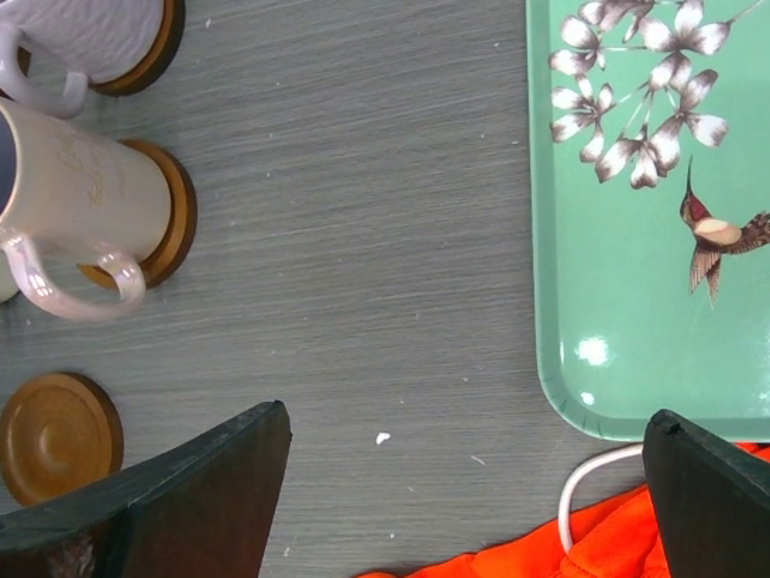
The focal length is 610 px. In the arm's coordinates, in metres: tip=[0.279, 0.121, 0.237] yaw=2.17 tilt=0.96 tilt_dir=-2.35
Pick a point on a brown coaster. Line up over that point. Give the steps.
Brown coaster: at (61, 437)
Spot straight below the gripper: (566, 397)
Gap right in the picture ≈ -0.377 m
Gap up in the picture ≈ -0.034 m
Picture right, in the arm's axes = (cos(yaw), sin(yaw)) = (cos(2.17), sin(2.17)) = (-0.564, 0.826)
Picture up, in the arm's axes = (-sin(yaw), cos(yaw)) = (-0.826, -0.564)
Move = gap right × picture right + gap up × picture up = -0.377 × (-0.564, 0.826) + (-0.034) × (-0.826, -0.564) = (0.241, -0.292) m
Target = tip + move = (0.279, 0.121) + (0.241, -0.292) = (0.520, -0.171) m
Length of the move = √(0.241² + (-0.292)²) = 0.379 m
Lined up before moving (within 0.02 m)? 0.379 ≥ 0.02, so no
